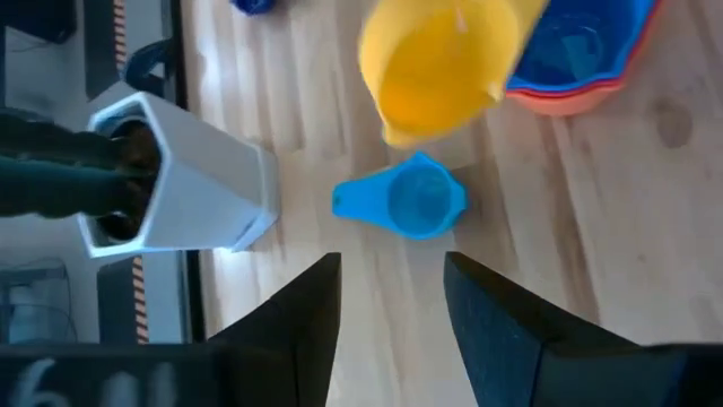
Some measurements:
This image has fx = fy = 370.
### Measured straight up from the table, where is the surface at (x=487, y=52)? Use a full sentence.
The surface at (x=487, y=52) is 4.8 inches above the table.

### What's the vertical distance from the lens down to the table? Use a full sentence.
The lens's height over the table is 11.5 inches.

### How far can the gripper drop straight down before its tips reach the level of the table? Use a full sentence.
To bring its tips level with the table, the hand must descend 7.6 inches.

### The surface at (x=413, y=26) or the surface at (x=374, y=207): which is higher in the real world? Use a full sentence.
The one that's higher is the surface at (x=413, y=26).

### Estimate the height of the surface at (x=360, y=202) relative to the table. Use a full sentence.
Relative to the table, the height of the surface at (x=360, y=202) is 0.8 inches.

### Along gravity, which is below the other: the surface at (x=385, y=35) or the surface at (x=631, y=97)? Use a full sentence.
Of the surface at (x=385, y=35) and the surface at (x=631, y=97), the surface at (x=631, y=97) is lower.

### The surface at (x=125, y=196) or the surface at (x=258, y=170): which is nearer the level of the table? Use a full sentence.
Of the surface at (x=125, y=196) and the surface at (x=258, y=170), the surface at (x=258, y=170) is lower.

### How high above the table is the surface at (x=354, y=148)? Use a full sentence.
Relative to the table, the height of the surface at (x=354, y=148) is 0.0 inches.

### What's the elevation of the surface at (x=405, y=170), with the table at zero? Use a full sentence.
The surface at (x=405, y=170) is 1.0 inches above the table.

